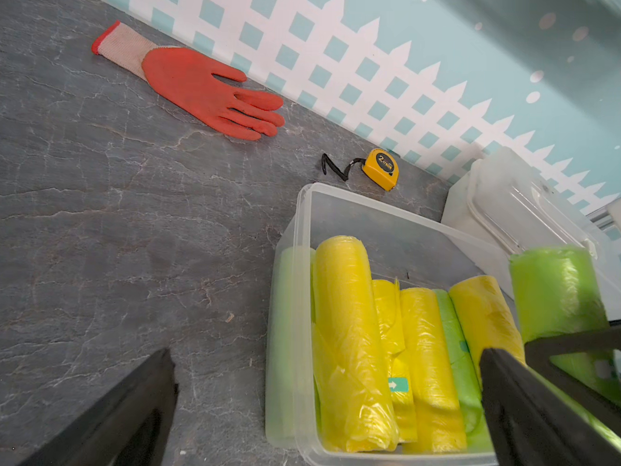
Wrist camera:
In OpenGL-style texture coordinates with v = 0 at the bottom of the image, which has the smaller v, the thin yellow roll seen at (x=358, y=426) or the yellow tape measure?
the thin yellow roll
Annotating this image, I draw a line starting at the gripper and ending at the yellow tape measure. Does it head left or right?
right
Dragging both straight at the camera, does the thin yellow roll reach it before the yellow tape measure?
yes
